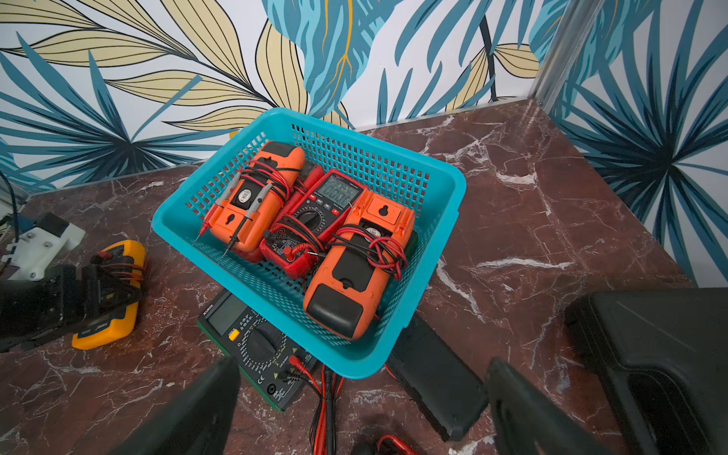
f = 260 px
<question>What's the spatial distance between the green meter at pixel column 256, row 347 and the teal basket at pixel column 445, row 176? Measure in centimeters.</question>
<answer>32 centimeters.</answer>
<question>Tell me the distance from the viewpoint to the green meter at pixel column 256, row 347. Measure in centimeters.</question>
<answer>32 centimeters.</answer>
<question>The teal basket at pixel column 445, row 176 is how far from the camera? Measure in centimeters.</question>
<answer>34 centimeters.</answer>
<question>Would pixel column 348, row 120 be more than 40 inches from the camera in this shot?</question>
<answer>No.</answer>
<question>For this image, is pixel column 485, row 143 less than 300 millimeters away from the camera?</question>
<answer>No.</answer>
